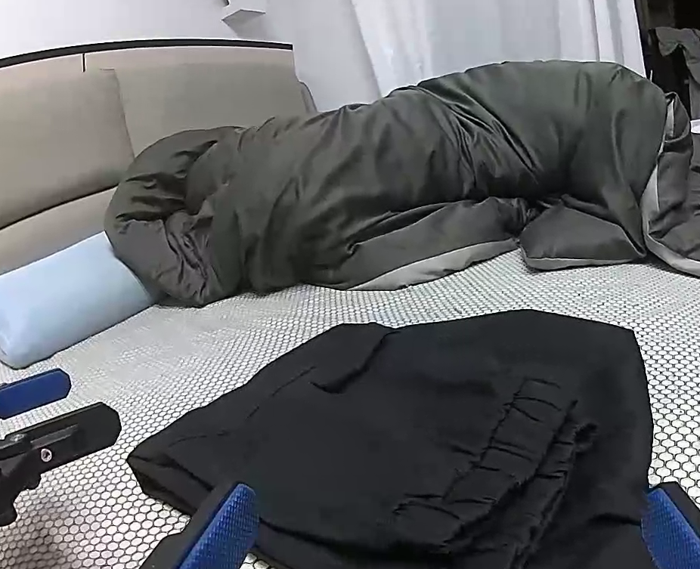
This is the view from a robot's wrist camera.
Q1. Distance from the light blue bolster pillow near (51,298) to pixel (74,230)? [mm] Format: JSON
A1. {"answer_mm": 405}

Q2. Give me the range from the camera to pixel (127,178). [mm] Format: JSON
A2. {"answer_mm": 874}

Q3. Measure how far pixel (664,530) and pixel (623,29) are from each other. [mm] Format: JSON
A3. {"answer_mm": 1696}

Q4. For this image, determine the depth of the light blue bolster pillow near (51,298). [mm] Format: JSON
A4. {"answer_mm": 733}

Q5. What is the depth value of pixel (324,427)? [mm] Format: JSON
A5. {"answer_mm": 299}

Q6. From the camera's point of view, how much farther is pixel (623,29) than pixel (497,267)? [mm] Format: JSON
A6. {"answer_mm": 545}

